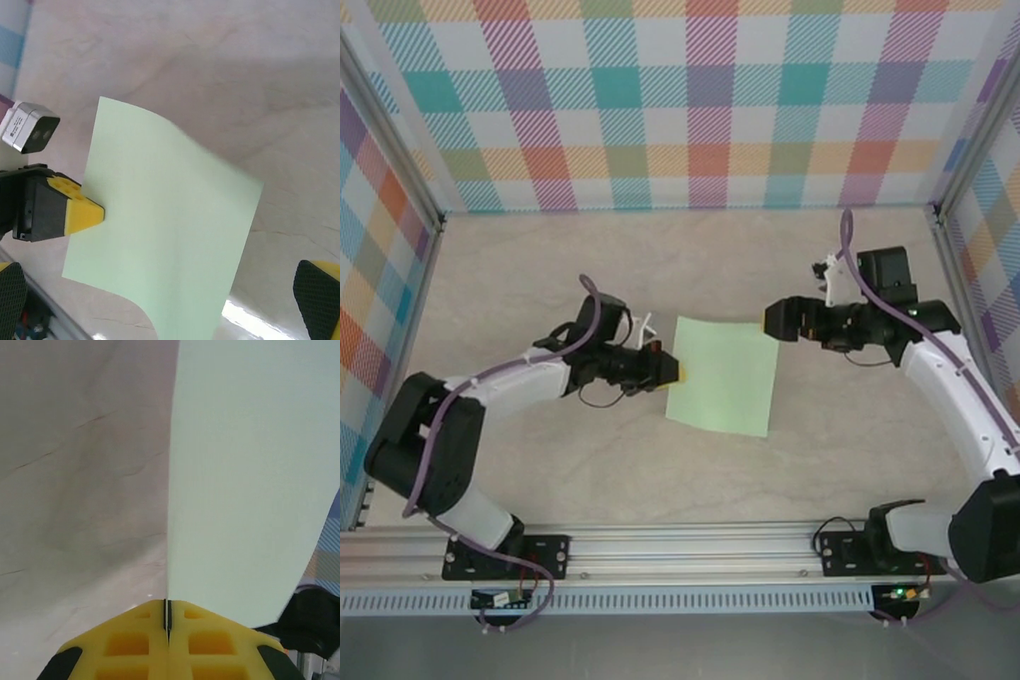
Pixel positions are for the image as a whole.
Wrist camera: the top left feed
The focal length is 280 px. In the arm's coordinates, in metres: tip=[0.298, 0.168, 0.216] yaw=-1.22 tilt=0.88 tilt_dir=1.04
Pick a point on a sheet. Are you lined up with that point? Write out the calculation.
Sheet: pixel (165, 242)
Spot straight below the gripper: (297, 240)
Offset right in the image ≈ -0.090 m
Offset up in the image ≈ 0.002 m
Image right, in the arm's axes = (cos(yaw), sin(yaw)) = (cos(-1.22), sin(-1.22)) = (0.344, -0.939)
Image up, in the arm's axes = (-sin(yaw), cos(yaw)) = (0.939, 0.344)
Move = offset right × image right + offset up × image up = -0.090 × (0.344, -0.939) + 0.002 × (0.939, 0.344) = (-0.029, 0.085) m
Goal = tip + move = (0.298, 0.168) + (-0.029, 0.085) = (0.269, 0.253) m
Distance to move = √((-0.029)² + 0.085²) = 0.090 m
Lined up (within 0.02 m)? 0.090 ≥ 0.02, so no
